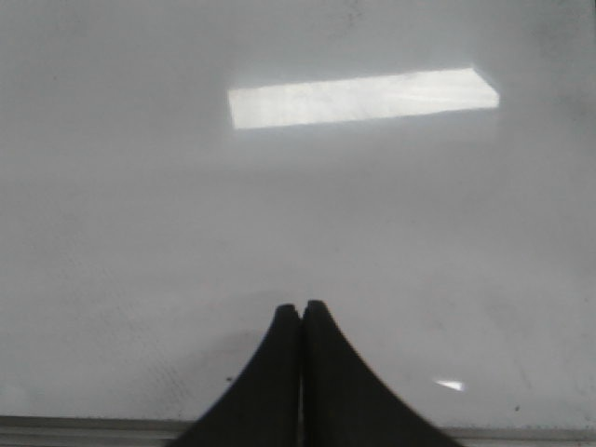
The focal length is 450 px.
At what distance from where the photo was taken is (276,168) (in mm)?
154

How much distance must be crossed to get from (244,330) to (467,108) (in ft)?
0.338

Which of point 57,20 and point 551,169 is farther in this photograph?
point 57,20

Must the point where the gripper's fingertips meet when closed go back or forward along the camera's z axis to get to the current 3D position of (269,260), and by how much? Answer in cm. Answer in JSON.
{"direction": "forward", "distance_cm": 3.2}

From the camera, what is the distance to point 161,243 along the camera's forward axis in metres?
0.152

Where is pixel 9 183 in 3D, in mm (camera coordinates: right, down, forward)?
(-101, -10, 159)

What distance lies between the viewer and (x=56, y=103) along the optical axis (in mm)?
163

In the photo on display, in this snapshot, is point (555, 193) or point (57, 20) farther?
point (57, 20)

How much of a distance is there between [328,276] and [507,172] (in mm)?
66

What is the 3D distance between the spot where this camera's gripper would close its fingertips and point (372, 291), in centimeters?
3.6

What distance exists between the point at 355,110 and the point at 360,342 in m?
0.076

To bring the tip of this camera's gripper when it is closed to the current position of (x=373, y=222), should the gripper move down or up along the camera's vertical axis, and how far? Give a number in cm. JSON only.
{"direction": "up", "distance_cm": 2.9}

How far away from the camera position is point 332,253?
0.485ft

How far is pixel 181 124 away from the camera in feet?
0.520

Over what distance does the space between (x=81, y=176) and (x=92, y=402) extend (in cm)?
7.4

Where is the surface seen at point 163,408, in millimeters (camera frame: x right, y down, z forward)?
(-43, 61, 144)

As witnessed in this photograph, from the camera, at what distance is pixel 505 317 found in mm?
140

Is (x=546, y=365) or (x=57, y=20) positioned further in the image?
(x=57, y=20)

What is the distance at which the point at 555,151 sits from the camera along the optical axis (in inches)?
5.80

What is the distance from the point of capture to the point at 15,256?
15.5cm

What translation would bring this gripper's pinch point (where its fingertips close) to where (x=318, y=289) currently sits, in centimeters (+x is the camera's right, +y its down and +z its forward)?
(0.5, -0.8, 2.9)

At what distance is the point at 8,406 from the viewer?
14.7 cm

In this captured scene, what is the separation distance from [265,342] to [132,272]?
7.7 centimetres

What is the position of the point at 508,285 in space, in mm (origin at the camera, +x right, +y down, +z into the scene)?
(64, 22, 142)

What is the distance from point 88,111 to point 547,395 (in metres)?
0.174
